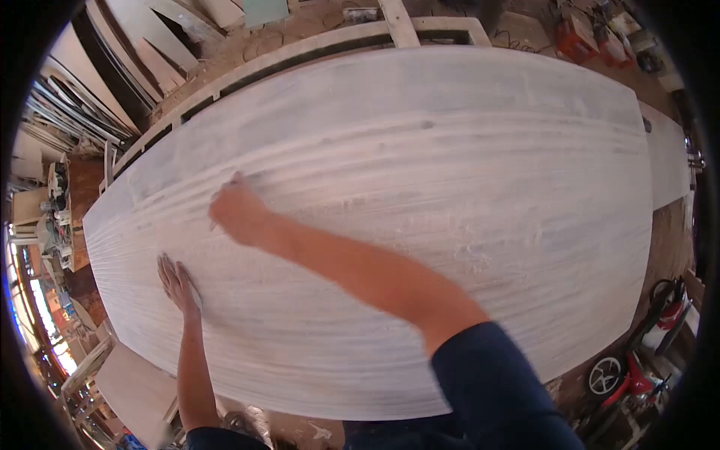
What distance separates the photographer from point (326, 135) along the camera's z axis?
307mm

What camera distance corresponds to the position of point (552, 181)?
265 mm

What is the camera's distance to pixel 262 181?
332mm

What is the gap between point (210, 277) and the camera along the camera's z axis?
0.377 metres

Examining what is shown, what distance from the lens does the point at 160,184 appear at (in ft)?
1.236

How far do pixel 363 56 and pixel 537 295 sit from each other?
0.482 meters

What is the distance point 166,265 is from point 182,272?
63mm

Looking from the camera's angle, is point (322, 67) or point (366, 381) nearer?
point (322, 67)

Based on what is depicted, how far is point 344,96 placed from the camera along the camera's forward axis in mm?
294

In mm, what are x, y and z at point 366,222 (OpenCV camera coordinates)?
(9, -5, 321)

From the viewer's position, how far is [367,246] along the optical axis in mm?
264

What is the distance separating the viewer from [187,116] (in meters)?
0.397

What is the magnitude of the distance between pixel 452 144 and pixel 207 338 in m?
0.615

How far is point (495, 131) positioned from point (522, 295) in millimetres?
265

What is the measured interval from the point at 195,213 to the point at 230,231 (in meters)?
0.175

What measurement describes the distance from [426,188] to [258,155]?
257mm

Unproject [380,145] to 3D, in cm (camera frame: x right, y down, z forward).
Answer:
(2.8, -10.9, 30.0)

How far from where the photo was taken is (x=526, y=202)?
0.920 feet

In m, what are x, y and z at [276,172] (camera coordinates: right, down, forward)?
(-0.125, -0.081, 0.324)

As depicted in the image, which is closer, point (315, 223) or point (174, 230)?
point (315, 223)
